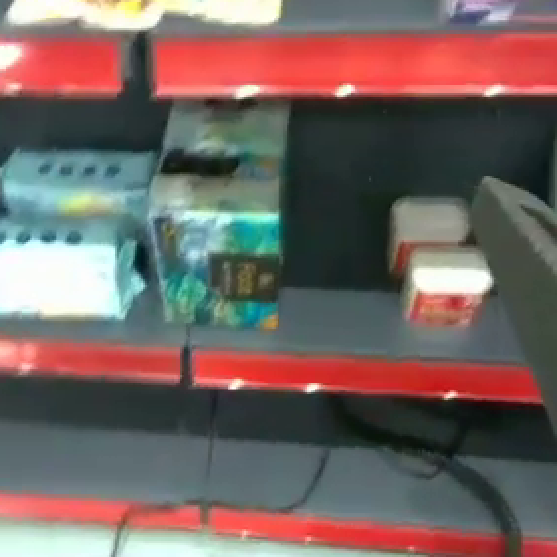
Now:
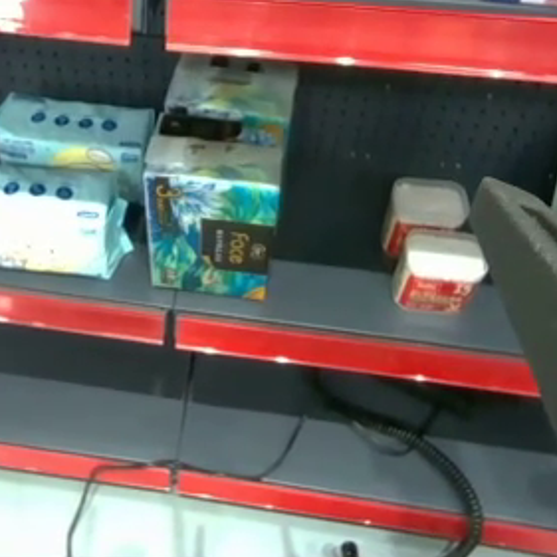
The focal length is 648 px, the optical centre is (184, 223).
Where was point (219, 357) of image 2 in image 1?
[239, 391]
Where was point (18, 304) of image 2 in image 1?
[40, 351]
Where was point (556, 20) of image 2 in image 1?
[520, 35]
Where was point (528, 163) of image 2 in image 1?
[521, 173]
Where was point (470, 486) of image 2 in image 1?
[505, 504]
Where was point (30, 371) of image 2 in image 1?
[54, 419]
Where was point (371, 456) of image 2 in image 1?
[402, 481]
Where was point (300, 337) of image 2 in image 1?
[314, 363]
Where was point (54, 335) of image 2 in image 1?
[76, 382]
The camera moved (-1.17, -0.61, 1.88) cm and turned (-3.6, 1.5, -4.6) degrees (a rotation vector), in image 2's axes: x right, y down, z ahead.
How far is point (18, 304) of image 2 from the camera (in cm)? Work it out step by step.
Same point in image 1: (40, 351)
Lens distortion: small
Corrected for the turn = (40, 351) rotated by (3.6, -1.5, 4.6) degrees = (15, 297)
Shift in y = 297 - 304 = -7 px, too small to triangulate
Estimated depth ≈ 73.6 cm
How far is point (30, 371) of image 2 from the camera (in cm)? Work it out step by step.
Same point in image 1: (54, 419)
Lens distortion: small
Corrected for the turn = (54, 419) rotated by (3.6, -1.5, 4.6) degrees = (25, 365)
Shift in y = 365 - 371 = -6 px, too small to triangulate
Estimated depth ≈ 104.4 cm
